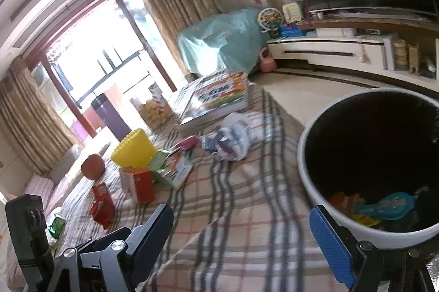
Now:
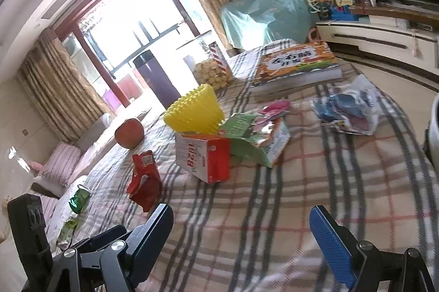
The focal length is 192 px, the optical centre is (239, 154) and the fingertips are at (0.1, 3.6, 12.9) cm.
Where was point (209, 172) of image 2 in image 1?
[138, 197]
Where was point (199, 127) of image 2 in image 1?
[136, 162]
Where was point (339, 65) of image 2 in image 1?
[243, 97]
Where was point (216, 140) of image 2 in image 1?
[140, 173]
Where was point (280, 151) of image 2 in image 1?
[185, 177]
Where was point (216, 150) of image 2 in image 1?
[140, 181]
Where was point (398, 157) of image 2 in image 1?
[255, 176]
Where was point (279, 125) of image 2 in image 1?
[180, 159]
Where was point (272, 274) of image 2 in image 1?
[169, 260]
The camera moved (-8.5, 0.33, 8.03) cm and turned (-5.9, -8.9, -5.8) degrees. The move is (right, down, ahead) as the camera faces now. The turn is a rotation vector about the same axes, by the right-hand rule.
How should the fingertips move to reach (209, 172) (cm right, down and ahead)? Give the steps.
Same point in image 1: (138, 197)
Lens distortion: too large to triangulate
Depth by eye ~ 20.4 cm
Right of the camera = (x - centre x) * depth / focal length = (209 - 239) * 20.4 / 192 = -3.2 cm
Down from the camera = (y - centre y) * depth / focal length = (172 - 154) * 20.4 / 192 = 1.9 cm
From the fingertips = (right, down, depth) - fingertips = (-3.2, 1.9, 20.4) - (0.1, 3.6, 12.9) = (-3.3, -1.7, 7.5) cm
Would the fingertips close on that exact spot? no
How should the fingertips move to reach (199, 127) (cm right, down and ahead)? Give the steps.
Same point in image 1: (136, 162)
Lens distortion: too large to triangulate
Depth by eye ~ 28.0 cm
Right of the camera ~ -6.1 cm
Down from the camera ~ -4.0 cm
From the fingertips = (right, down, depth) - fingertips = (-6.1, -4.0, 28.0) - (0.1, 3.6, 12.9) = (-6.2, -7.6, 15.1) cm
Would the fingertips close on that exact spot? no
